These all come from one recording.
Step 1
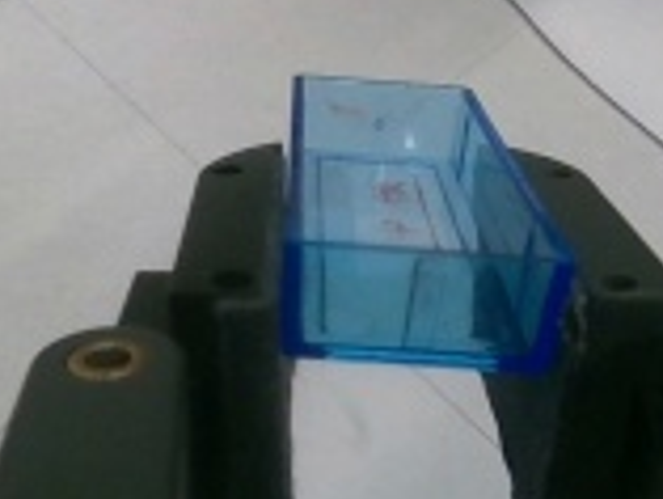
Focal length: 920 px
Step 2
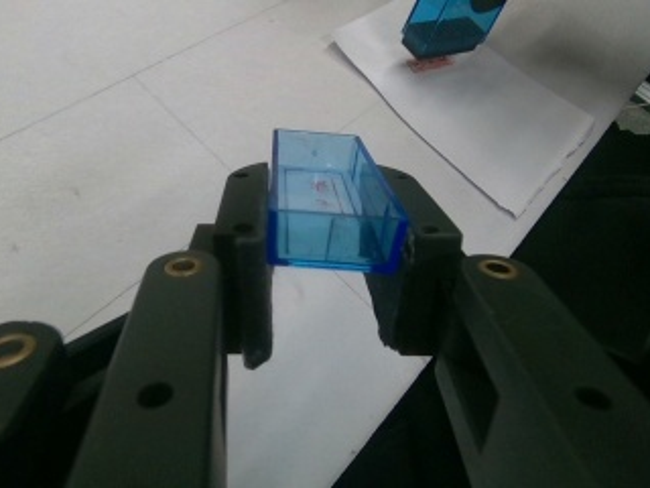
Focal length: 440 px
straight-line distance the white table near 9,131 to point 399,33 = 9 inches
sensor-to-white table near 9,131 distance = 7 inches
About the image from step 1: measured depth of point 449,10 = 10 inches
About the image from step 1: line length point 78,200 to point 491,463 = 4 inches
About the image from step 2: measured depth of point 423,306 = 4 inches
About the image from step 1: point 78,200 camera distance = 8 inches
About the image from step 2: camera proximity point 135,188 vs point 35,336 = Point 35,336
